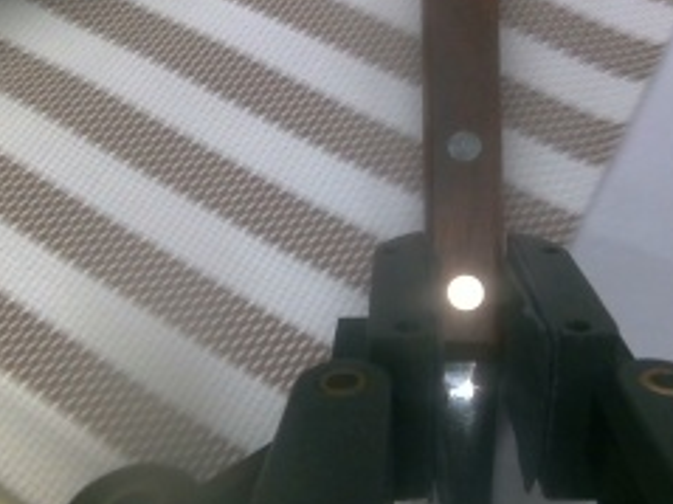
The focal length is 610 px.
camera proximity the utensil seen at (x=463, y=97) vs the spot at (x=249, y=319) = the utensil seen at (x=463, y=97)
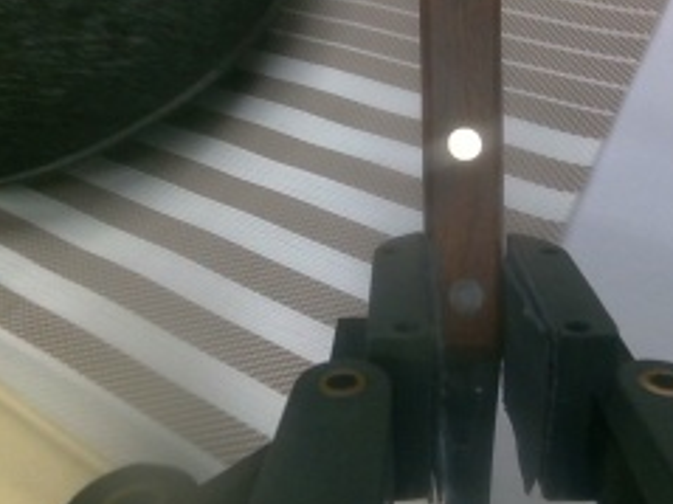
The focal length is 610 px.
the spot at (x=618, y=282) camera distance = 0.158 m
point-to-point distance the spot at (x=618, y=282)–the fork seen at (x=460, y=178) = 0.094 m
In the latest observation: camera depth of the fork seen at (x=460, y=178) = 0.086 m
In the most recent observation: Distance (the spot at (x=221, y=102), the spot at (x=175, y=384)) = 0.109 m
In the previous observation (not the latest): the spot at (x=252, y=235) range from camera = 0.121 m
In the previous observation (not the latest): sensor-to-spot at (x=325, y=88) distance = 0.130 m
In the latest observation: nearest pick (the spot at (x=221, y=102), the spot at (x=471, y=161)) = the spot at (x=471, y=161)
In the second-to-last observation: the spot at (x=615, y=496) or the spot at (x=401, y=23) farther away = the spot at (x=401, y=23)
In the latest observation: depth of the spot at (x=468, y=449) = 0.086 m
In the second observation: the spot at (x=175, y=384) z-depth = 0.179 m
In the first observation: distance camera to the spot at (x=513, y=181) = 0.117 m
